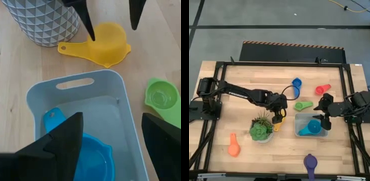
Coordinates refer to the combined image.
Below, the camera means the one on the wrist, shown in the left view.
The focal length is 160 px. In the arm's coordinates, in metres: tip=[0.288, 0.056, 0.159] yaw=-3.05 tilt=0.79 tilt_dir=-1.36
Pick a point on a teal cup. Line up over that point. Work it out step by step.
Teal cup: at (88, 156)
Going straight down, the gripper lands at: (120, 145)
Error right in the picture ~ -0.050 m
Error up in the picture ~ -0.017 m
Picture right, in the arm's axes = (cos(yaw), sin(yaw)) = (cos(-3.05), sin(-3.05)) = (-0.996, -0.091)
Picture up, in the arm's axes = (-sin(yaw), cos(yaw)) = (0.091, -0.996)
Move = error right * picture right + error up * picture up = -0.050 * (-0.996, -0.091) + (-0.017) * (0.091, -0.996) = (0.048, 0.021) m
New position = tip + move = (0.288, 0.056) + (0.048, 0.021) = (0.336, 0.077) m
Distance to move = sqrt(0.048**2 + 0.021**2) = 0.052 m
Lined up already (within 0.02 m)? 0.052 >= 0.02, so no
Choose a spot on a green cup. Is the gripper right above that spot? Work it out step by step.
Green cup: at (167, 102)
Going straight down, the gripper lands at: (120, 145)
Error right in the picture ~ 0.082 m
Error up in the picture ~ 0.067 m
Picture right, in the arm's axes = (cos(yaw), sin(yaw)) = (cos(-3.05), sin(-3.05)) = (-0.996, -0.091)
Picture up, in the arm's axes = (-sin(yaw), cos(yaw)) = (0.091, -0.996)
Move = error right * picture right + error up * picture up = 0.082 * (-0.996, -0.091) + 0.067 * (0.091, -0.996) = (-0.076, -0.074) m
New position = tip + move = (0.288, 0.056) + (-0.076, -0.074) = (0.212, -0.018) m
Distance to move = sqrt((-0.076)**2 + (-0.074)**2) = 0.106 m
Lined up (within 0.02 m)? 0.106 >= 0.02, so no
